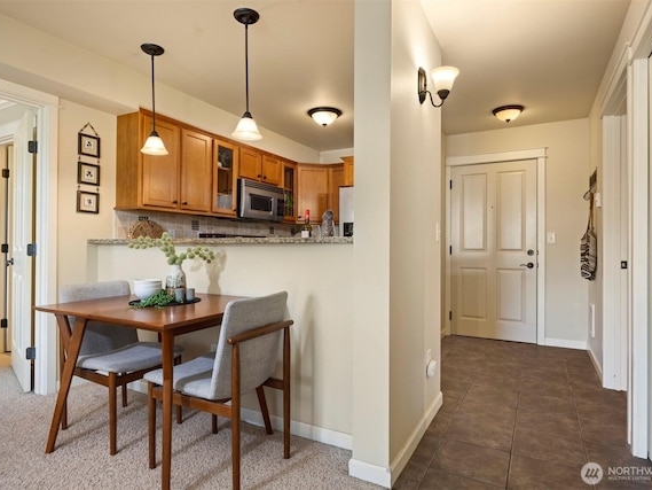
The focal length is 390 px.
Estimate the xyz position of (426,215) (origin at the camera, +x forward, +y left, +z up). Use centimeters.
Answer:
(238, -61, 18)

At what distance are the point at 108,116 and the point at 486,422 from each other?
354 centimetres

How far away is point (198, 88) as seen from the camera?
11.2 ft

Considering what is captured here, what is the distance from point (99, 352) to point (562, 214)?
4.46m

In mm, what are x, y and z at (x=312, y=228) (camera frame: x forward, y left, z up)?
(5259, 188, 217)

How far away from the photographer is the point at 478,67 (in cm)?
293

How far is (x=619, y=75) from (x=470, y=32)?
3.06 ft

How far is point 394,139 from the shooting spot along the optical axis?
177 centimetres

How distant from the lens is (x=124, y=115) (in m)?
3.14

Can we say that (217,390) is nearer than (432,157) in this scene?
Yes

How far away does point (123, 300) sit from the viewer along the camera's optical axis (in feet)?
7.69

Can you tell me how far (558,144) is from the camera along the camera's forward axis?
13.9 ft

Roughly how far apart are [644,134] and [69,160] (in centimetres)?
362

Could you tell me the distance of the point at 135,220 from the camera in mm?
3369

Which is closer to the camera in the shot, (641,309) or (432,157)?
(641,309)

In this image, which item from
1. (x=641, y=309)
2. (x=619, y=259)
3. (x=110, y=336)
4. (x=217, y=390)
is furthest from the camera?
(x=619, y=259)

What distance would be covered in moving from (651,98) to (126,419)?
338cm

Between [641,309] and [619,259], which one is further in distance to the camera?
[619,259]

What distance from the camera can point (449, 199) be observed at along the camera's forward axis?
187 inches

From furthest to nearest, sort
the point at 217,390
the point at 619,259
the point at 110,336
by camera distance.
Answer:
the point at 619,259 > the point at 110,336 > the point at 217,390

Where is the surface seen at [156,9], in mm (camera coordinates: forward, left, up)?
(2234, 984, 1362)

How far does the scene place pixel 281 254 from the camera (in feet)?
7.26

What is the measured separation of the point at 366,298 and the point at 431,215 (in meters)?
0.98
